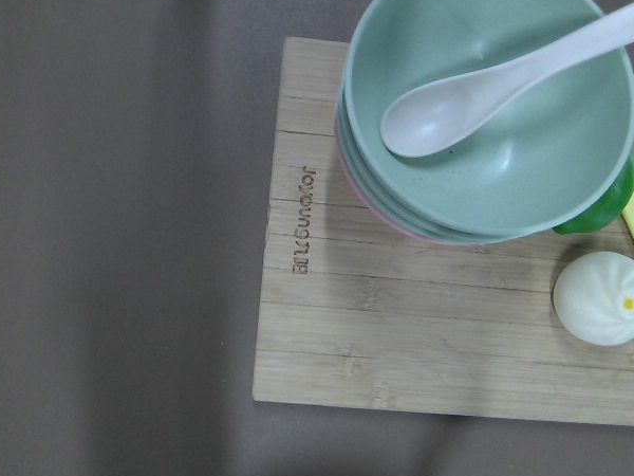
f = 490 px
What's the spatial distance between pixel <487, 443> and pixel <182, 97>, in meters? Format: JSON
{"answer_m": 0.313}

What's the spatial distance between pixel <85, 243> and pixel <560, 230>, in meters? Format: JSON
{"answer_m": 0.305}

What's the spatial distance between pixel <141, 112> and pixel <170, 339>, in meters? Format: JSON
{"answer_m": 0.153}

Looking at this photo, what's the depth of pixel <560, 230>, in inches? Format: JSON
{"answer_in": 11.9}

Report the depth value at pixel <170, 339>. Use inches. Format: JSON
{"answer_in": 12.8}

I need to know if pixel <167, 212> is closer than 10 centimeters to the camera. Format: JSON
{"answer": false}

